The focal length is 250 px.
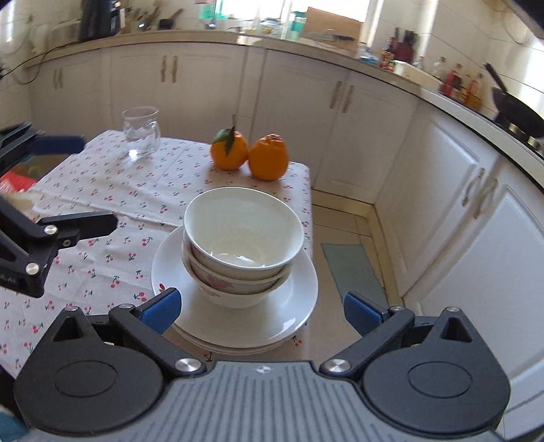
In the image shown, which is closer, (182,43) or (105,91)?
(182,43)

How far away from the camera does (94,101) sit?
1100 mm

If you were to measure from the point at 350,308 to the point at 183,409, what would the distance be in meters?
0.111

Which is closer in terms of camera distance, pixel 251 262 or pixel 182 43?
pixel 251 262

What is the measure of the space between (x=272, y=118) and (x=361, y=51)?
751 mm

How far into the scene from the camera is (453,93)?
93.8 centimetres

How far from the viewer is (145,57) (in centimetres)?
93.9

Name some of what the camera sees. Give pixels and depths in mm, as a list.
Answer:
- plates (299, 306): 261 mm

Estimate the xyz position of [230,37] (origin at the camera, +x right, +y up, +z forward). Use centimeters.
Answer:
(-14.3, 84.9, 84.8)

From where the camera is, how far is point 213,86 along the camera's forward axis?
41.28 inches

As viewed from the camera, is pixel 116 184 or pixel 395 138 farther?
pixel 395 138

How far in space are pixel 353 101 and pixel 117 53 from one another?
4.041 ft

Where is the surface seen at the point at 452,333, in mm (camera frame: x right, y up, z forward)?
(69, -36, 68)

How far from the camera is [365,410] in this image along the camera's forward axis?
1.50 inches

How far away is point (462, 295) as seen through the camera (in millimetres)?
571

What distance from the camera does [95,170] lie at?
0.431 meters

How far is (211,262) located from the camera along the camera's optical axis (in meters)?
0.192

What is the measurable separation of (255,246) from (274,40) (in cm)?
101.7
